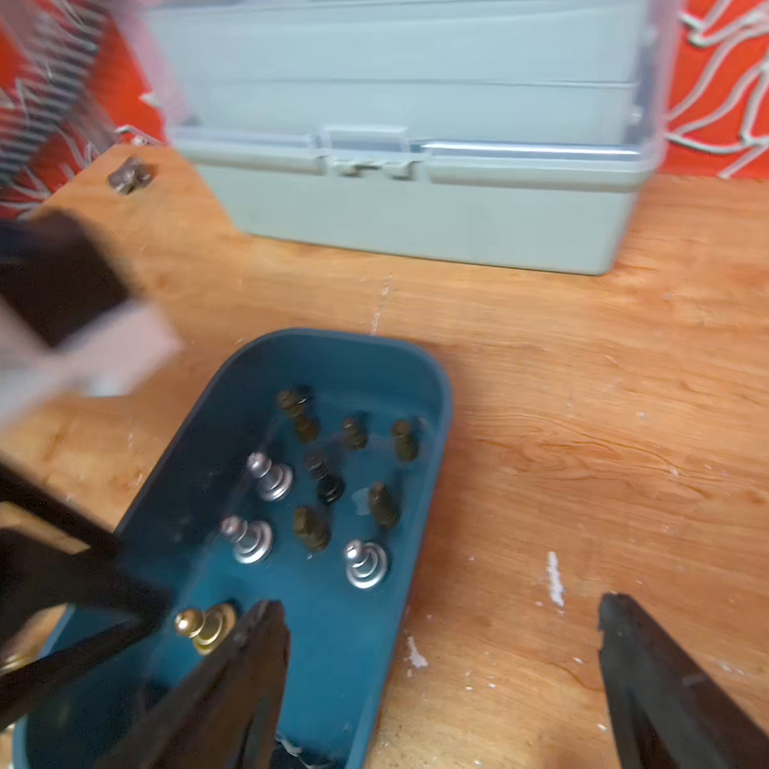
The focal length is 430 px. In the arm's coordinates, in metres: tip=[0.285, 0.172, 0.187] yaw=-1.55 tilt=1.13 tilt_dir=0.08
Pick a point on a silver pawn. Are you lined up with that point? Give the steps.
Silver pawn: pixel (273, 476)
Spot straight below the gripper: (483, 687)
Error right in the image ≈ -0.140 m
Error up in the image ≈ 0.113 m
Image right, in the arm's axes = (cos(yaw), sin(yaw)) = (cos(-1.55), sin(-1.55)) = (0.021, -1.000)
Image up, in the arm's axes = (-sin(yaw), cos(yaw)) = (1.000, 0.021)
Move = error right × image right + error up × image up = -0.140 × (0.021, -1.000) + 0.113 × (1.000, 0.021) = (0.110, 0.142) m
Target = tip + move = (0.285, 0.172) + (0.110, 0.142) = (0.395, 0.314) m
Length of the move = √(0.110² + 0.142²) = 0.180 m
Lined up (within 0.02 m)? 0.180 ≥ 0.02, so no
